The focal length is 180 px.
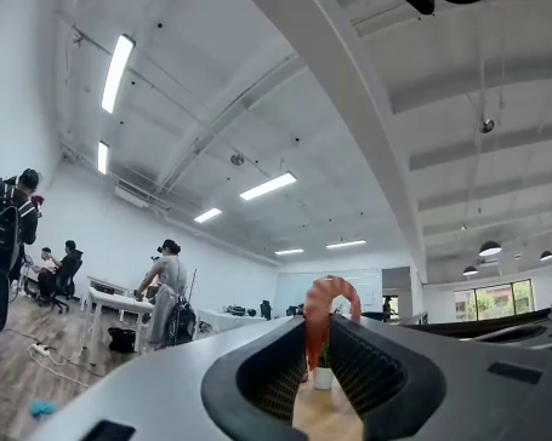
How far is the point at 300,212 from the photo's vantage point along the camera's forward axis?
5.353m

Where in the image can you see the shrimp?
(318,313)

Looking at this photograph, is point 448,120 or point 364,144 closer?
point 364,144

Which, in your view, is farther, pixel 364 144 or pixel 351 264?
pixel 351 264

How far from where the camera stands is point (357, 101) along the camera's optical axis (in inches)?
35.12

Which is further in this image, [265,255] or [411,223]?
[265,255]

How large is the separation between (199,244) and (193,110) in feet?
13.330

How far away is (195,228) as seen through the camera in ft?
18.136

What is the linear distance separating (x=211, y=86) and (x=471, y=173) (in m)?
5.056

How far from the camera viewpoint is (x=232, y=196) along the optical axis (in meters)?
5.152

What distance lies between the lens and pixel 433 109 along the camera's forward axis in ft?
6.145

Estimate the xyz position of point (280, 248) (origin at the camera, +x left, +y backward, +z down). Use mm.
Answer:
(-172, -7134, 1112)

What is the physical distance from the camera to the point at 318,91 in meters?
2.223

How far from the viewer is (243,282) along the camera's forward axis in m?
6.331

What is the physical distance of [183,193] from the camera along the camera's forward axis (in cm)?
530.3

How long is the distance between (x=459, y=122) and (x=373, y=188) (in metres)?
2.238

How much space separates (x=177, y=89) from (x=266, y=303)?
20.170ft

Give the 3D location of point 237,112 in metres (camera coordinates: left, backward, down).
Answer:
(0.638, -2.627, -1.638)
